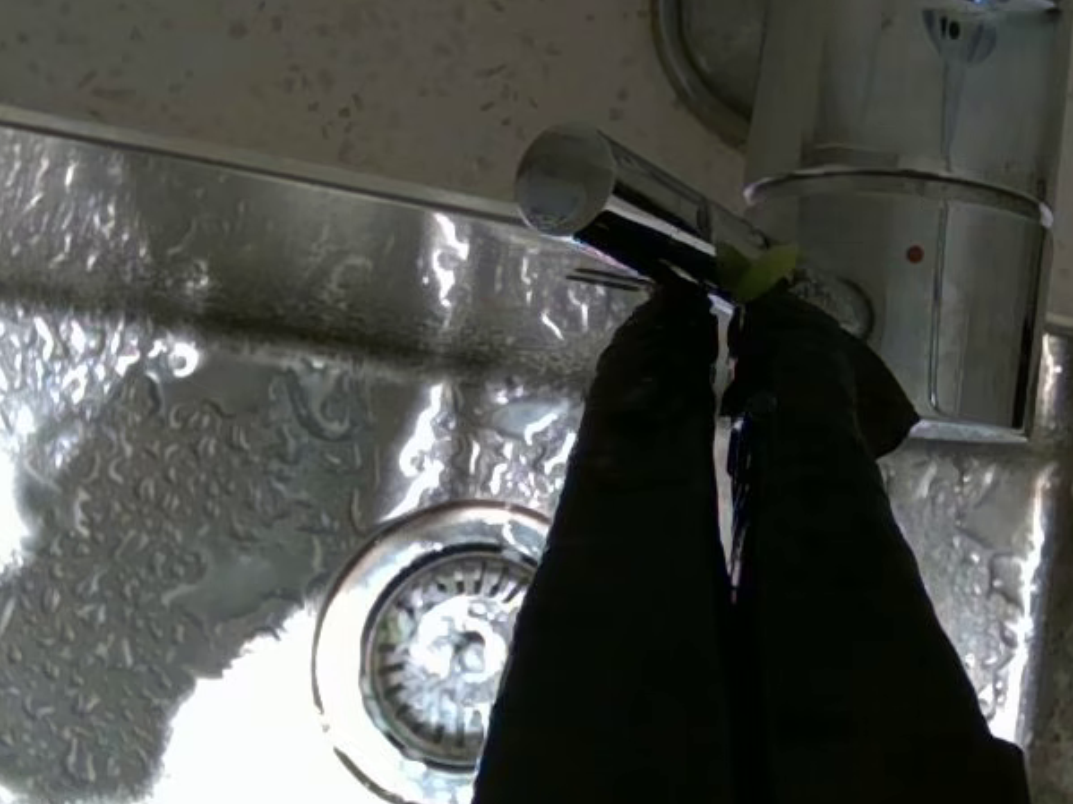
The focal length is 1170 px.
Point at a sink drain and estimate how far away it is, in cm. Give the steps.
Position in the image: (416, 627)
Endpoints: (371, 787), (454, 505)
Apparent span = sqrt((454 - 371)^2 + (787 - 505)^2) = 294 px
Actual span ≈ 10.5 cm
Distance from the camera = focal length * actual span / apparent span = 1170 * 10.5 / 294 = 41.8 cm
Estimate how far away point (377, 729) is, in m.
0.419
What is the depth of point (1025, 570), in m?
0.471
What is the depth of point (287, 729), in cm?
41.1
